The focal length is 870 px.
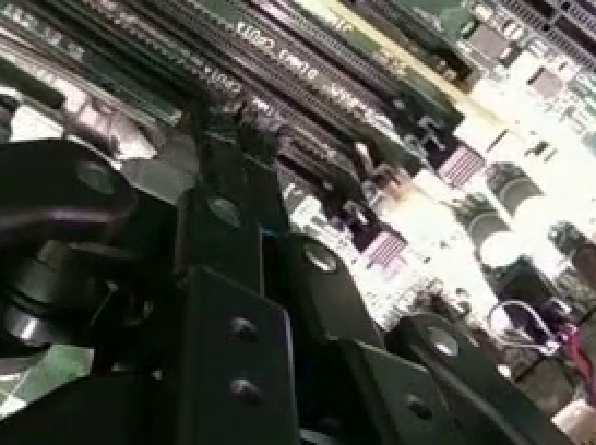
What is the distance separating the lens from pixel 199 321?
0.302ft

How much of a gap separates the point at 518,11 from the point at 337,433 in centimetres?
8.7

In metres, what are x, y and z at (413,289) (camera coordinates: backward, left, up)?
(-0.189, -0.024, -0.014)

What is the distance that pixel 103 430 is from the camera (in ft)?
0.267

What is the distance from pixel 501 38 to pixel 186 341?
9.9 centimetres

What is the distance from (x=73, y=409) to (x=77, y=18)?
3.40 inches

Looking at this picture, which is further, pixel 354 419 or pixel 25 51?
pixel 25 51

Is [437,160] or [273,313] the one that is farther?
[437,160]

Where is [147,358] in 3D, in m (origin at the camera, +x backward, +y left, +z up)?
(-0.099, 0.017, -0.016)

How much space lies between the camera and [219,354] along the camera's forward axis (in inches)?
3.49

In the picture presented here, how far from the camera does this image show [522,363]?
202 millimetres

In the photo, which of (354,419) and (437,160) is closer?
(354,419)

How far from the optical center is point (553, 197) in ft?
0.600

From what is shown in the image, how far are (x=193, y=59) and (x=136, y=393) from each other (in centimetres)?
8.1

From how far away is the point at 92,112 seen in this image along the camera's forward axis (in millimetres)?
155

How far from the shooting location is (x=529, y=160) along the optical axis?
0.582 ft

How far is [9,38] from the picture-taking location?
0.147m

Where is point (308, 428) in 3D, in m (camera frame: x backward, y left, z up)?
(-0.105, -0.001, -0.024)

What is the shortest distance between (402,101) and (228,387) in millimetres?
90

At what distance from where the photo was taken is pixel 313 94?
0.527ft

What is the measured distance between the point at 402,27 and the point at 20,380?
4.31 inches
